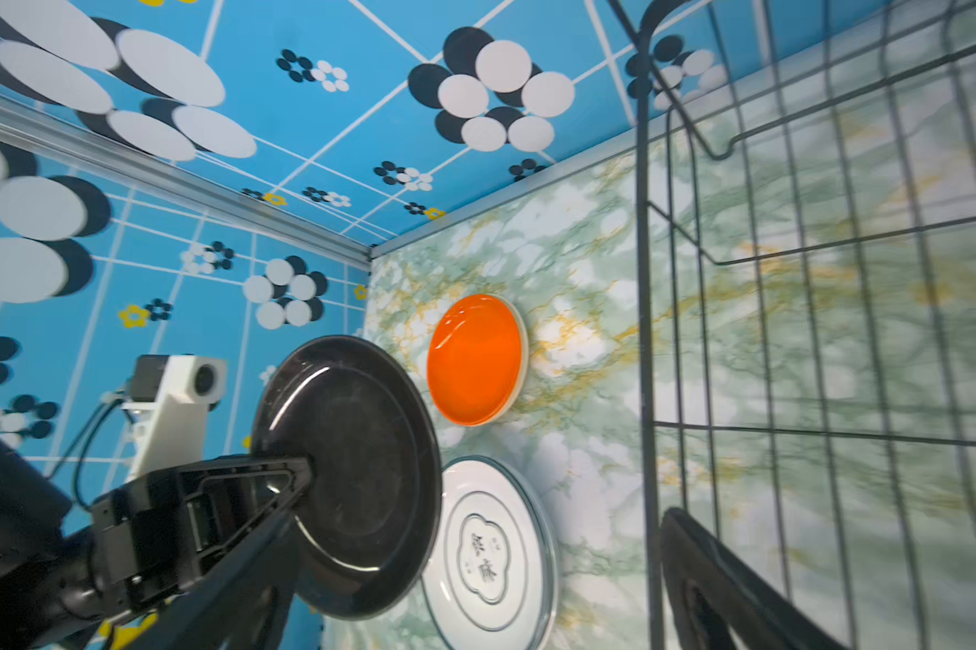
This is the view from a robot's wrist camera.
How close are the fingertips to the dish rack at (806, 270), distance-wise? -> 312 millimeters
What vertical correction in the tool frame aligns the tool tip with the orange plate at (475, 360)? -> down by 153 millimeters
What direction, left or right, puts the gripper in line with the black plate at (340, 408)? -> left
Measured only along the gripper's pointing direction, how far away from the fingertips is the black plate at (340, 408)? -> 131 millimeters
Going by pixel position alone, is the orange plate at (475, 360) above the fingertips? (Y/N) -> Y
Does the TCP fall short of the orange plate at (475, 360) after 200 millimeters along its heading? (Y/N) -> Y
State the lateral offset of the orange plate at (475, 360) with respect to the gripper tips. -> right by 5 millimeters
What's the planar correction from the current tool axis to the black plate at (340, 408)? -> left by 87 millimeters; down by 68 millimeters
